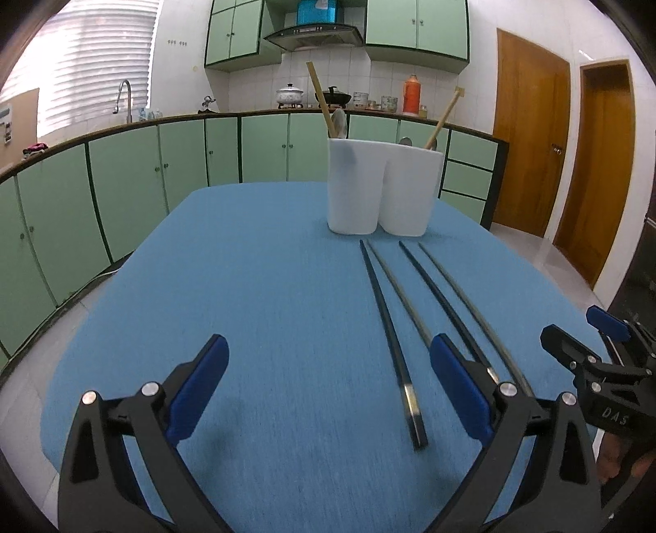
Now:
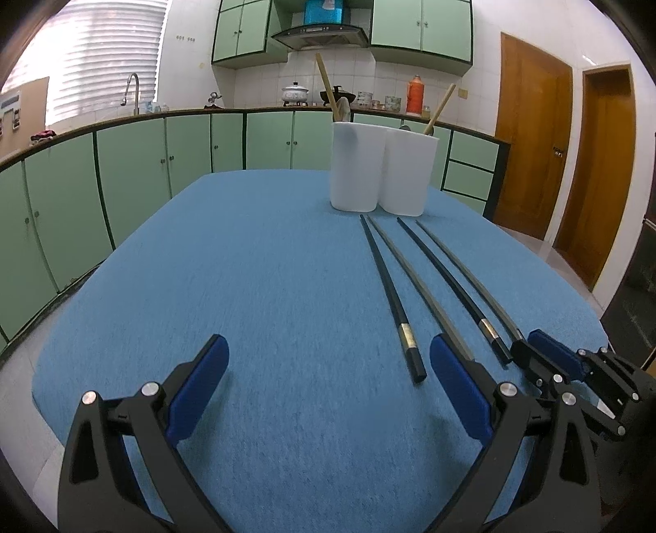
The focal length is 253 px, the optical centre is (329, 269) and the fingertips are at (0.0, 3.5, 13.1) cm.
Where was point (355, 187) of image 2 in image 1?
[354, 209]
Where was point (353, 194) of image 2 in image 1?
[352, 216]
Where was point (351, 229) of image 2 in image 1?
[350, 258]
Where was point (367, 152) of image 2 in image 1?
[366, 172]
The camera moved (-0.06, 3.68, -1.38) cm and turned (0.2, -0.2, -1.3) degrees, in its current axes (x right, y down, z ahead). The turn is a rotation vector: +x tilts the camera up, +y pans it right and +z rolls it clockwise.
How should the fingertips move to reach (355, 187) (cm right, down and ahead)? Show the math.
Match in image 1: (354, 209)
Lens distortion: too large to triangulate
Estimated depth ≈ 32.8 cm
Right of the camera ≈ 3.4 cm
Down from the camera ≈ -11.1 cm
From the fingertips = (right, down, depth) - fingertips = (3.4, -11.1, 32.8) - (0.0, 3.5, 13.1) = (3.4, -14.6, 19.7) cm
Would closing now pinch that exact spot? no
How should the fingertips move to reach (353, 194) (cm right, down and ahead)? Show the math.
Match in image 1: (352, 216)
Lens distortion: too large to triangulate
Estimated depth ≈ 33.3 cm
Right of the camera ≈ 3.2 cm
Down from the camera ≈ -10.3 cm
From the fingertips = (right, down, depth) - fingertips = (3.2, -10.3, 33.3) - (0.0, 3.5, 13.1) = (3.2, -13.8, 20.2) cm
Would closing now pinch that exact spot? no
